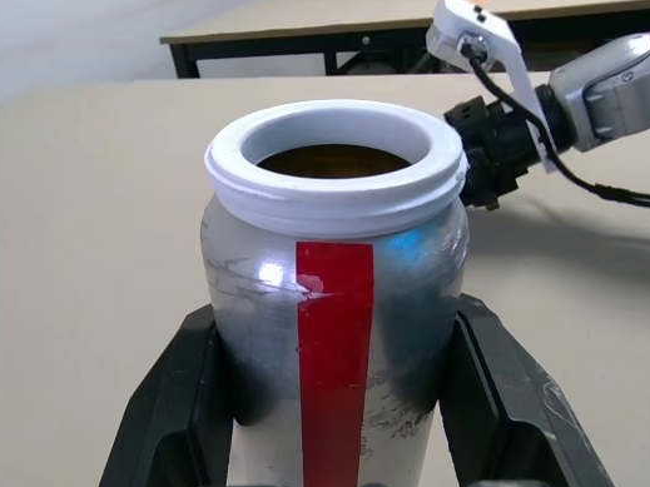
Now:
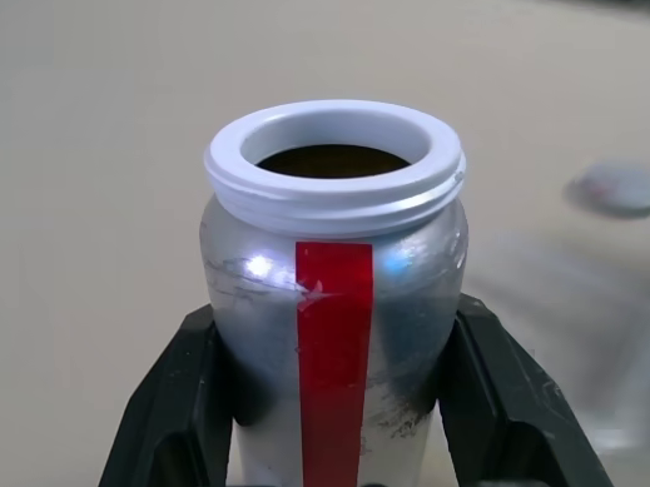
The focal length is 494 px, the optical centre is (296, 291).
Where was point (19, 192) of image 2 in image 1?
out of view
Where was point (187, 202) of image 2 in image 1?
[55, 320]
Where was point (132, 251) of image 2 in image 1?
[13, 376]
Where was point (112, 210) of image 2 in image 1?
out of view
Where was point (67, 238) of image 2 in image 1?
out of view
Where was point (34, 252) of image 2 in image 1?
out of view
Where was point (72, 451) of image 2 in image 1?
out of view
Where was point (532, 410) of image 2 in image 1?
on the gripper
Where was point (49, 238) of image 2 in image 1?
out of view
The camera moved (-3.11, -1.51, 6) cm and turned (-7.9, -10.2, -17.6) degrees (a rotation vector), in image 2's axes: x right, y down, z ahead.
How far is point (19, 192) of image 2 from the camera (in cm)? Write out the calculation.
In image 1: out of view, so can't triangulate
Estimated depth ≈ 31.3 cm
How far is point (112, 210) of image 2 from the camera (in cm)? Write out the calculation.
In image 1: out of view, so can't triangulate
Estimated depth ≈ 30.2 cm
